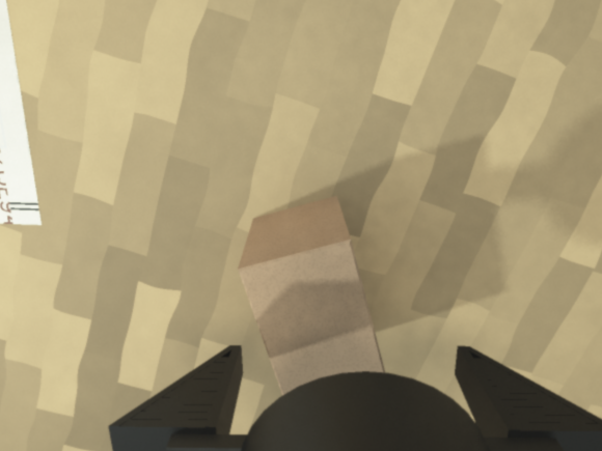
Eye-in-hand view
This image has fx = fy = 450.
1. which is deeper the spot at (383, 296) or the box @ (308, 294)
spot at (383, 296)
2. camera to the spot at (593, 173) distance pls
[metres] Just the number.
0.217
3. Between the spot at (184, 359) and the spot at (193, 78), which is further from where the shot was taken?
spot at (184, 359)
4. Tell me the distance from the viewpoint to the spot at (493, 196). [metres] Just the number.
0.220
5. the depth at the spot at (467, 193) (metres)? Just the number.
0.220
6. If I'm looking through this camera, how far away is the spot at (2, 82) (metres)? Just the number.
0.202
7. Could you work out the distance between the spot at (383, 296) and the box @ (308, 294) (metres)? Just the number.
0.082
